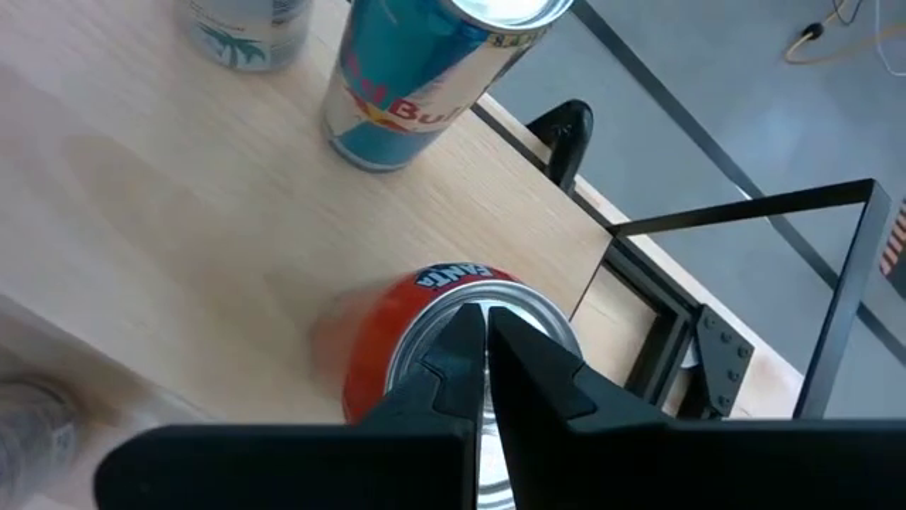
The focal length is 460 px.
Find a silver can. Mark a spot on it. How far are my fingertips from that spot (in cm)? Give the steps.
Where the fingertips would meet: at (493, 329), depth ≈ 10.9 cm
Silver can: at (247, 33), depth ≈ 17.9 cm
Forward = object depth − fingertip depth = 17.9 − 10.9 = 7.0 cm
Right of the fingertips ≈ -9.0 cm
Down from the fingertips ≈ -10.4 cm
Distance = √(forward² + right² + down²) = √(7.0² + (-9.0)² + (-10.4)²) = 15.4 cm
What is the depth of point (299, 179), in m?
0.22
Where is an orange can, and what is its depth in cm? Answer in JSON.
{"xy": [382, 323], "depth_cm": 12.5}
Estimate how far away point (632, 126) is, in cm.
150.2
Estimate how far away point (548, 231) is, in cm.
26.6
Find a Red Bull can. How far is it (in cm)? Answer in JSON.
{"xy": [429, 50], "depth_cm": 11.9}
